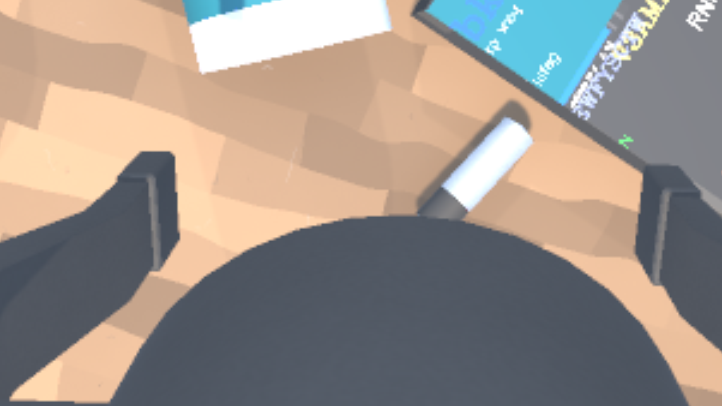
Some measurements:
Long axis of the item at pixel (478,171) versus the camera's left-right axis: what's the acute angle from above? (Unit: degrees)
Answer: 46°.
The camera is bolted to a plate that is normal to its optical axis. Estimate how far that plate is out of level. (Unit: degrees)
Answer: 12°.
